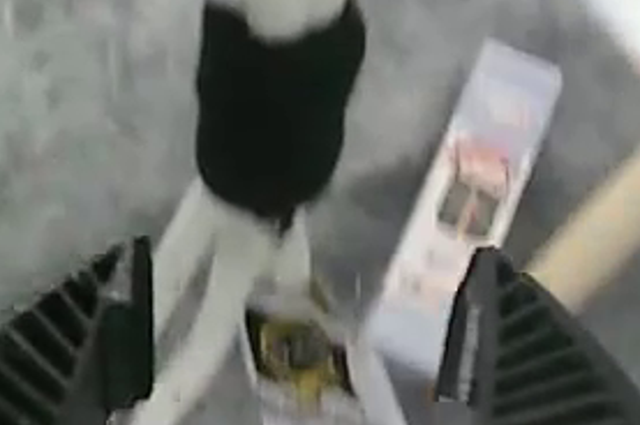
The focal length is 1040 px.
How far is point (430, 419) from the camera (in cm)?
18.0
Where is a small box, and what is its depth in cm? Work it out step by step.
Pixel: (465, 176)
Edge pixels: (400, 363), (528, 54)
Size in pixels = √((528 − 400)² + (363 − 54)²) = 334 px
True size ≈ 6.3 cm
Distance = focal length × true size / size in pixels = 1040 × 6.3 / 334 = 19.6 cm
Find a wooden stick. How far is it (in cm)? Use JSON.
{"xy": [629, 209], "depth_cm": 19.0}
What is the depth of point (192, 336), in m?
0.186
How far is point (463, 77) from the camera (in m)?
0.201
